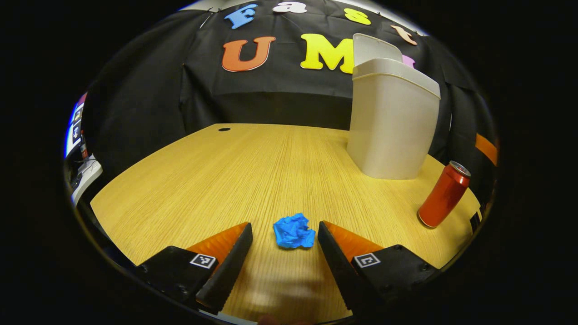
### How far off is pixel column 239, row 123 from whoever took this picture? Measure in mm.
647

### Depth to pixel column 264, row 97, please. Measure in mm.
596

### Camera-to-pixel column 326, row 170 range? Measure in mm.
283

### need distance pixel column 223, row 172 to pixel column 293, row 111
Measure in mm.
486

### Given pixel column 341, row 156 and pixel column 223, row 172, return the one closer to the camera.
pixel column 223, row 172

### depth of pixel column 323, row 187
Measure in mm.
232

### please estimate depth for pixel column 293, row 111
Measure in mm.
624

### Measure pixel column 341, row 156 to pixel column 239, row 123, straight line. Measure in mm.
511

